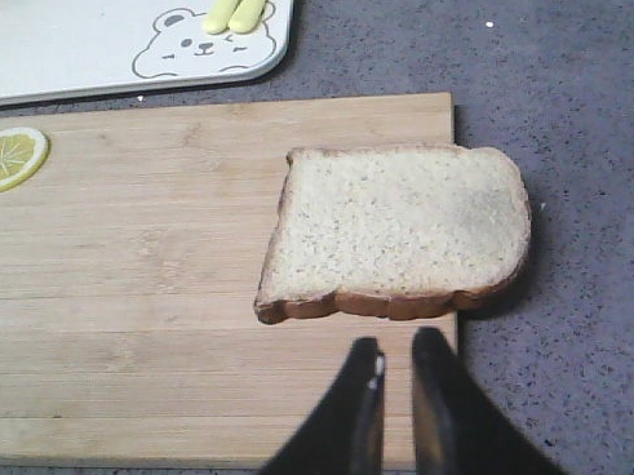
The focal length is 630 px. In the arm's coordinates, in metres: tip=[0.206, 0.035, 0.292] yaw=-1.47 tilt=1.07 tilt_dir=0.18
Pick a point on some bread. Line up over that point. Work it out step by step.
Bread: pixel (399, 231)
Going straight down, the gripper lands at: (407, 381)
Offset right in the picture ~ -0.024 m
Offset up in the picture ~ 0.156 m
Picture right, in the arm's axes = (cos(yaw), sin(yaw)) = (cos(-1.47), sin(-1.47)) = (0.101, -0.995)
Picture up, in the arm's axes = (-sin(yaw), cos(yaw)) = (0.995, 0.101)
Move = offset right * picture right + offset up * picture up = -0.024 * (0.101, -0.995) + 0.156 * (0.995, 0.101) = (0.153, 0.040) m
Target = tip + move = (0.206, 0.035) + (0.153, 0.040) = (0.359, 0.075) m
Length of the move = sqrt(0.153**2 + 0.040**2) = 0.158 m
Already lined up (within 0.02 m)? 0.158 >= 0.02, so no
